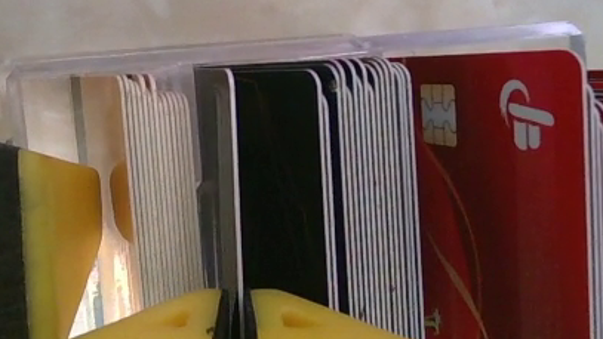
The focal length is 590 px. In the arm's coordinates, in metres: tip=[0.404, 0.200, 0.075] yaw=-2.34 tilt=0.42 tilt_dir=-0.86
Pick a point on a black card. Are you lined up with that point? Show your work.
Black card: at (282, 181)
Where the gripper would land: (226, 221)
Error right in the image ≈ 0.008 m
Error up in the image ≈ 0.022 m
Image right, in the arm's axes = (cos(yaw), sin(yaw)) = (cos(-2.34), sin(-2.34)) = (-0.696, -0.718)
Image up, in the arm's axes = (-sin(yaw), cos(yaw)) = (0.718, -0.696)
Move = error right × image right + error up × image up = 0.008 × (-0.696, -0.718) + 0.022 × (0.718, -0.696) = (0.010, -0.021) m
Target = tip + move = (0.404, 0.200) + (0.010, -0.021) = (0.414, 0.179) m
Length of the move = √(0.010² + (-0.021)²) = 0.023 m
Lined up (within 0.02 m)? 0.023 ≥ 0.02, so no
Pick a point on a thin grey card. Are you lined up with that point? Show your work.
Thin grey card: at (220, 166)
Where the gripper would land: (226, 221)
Error right in the image ≈ -0.002 m
Error up in the image ≈ 0.024 m
Image right, in the arm's axes = (cos(yaw), sin(yaw)) = (cos(-2.34), sin(-2.34)) = (-0.696, -0.718)
Image up, in the arm's axes = (-sin(yaw), cos(yaw)) = (0.718, -0.696)
Move = error right × image right + error up × image up = -0.002 × (-0.696, -0.718) + 0.024 × (0.718, -0.696) = (0.019, -0.015) m
Target = tip + move = (0.404, 0.200) + (0.019, -0.015) = (0.423, 0.185) m
Length of the move = √(0.019² + (-0.015)²) = 0.024 m
Lined up (within 0.02 m)? 0.024 ≥ 0.02, so no
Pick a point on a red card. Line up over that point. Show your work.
Red card: at (501, 210)
Where the gripper would land: (226, 221)
Error right in the image ≈ 0.042 m
Error up in the image ≈ 0.017 m
Image right, in the arm's axes = (cos(yaw), sin(yaw)) = (cos(-2.34), sin(-2.34)) = (-0.696, -0.718)
Image up, in the arm's axes = (-sin(yaw), cos(yaw)) = (0.718, -0.696)
Move = error right × image right + error up × image up = 0.042 × (-0.696, -0.718) + 0.017 × (0.718, -0.696) = (-0.017, -0.042) m
Target = tip + move = (0.404, 0.200) + (-0.017, -0.042) = (0.387, 0.158) m
Length of the move = √((-0.017)² + (-0.042)²) = 0.045 m
Already lined up (within 0.02 m)? 0.045 ≥ 0.02, so no
